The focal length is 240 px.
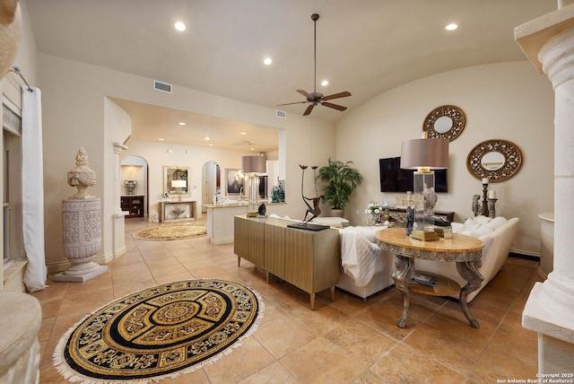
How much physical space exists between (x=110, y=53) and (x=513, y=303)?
6.49 m

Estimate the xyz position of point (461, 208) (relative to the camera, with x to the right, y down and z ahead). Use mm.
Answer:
(3783, 360, 5129)

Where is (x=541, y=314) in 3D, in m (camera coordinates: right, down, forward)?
(0.87, 0.42, 0.81)

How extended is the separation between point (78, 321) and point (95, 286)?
94 centimetres

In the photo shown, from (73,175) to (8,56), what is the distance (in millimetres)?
3438

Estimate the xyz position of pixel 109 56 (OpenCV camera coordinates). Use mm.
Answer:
(-2863, -2196, 3822)

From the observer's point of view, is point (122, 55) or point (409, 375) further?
point (122, 55)

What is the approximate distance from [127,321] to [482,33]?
637cm

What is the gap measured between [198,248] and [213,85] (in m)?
3.40

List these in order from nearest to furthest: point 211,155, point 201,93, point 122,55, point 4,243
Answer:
1. point 4,243
2. point 122,55
3. point 201,93
4. point 211,155

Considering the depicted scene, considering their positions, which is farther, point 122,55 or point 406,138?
point 406,138

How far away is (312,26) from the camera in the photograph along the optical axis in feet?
12.3

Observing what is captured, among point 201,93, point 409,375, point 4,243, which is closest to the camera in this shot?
point 409,375

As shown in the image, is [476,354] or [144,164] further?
[144,164]

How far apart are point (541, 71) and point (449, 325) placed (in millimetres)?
2180

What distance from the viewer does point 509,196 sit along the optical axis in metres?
4.61

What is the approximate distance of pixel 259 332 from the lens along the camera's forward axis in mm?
2125

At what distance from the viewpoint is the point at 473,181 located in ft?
16.4

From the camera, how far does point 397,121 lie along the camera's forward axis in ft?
19.9

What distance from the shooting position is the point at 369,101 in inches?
262

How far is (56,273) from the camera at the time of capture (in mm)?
3592

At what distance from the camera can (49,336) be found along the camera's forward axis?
2.06 metres

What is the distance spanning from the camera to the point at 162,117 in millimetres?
5348
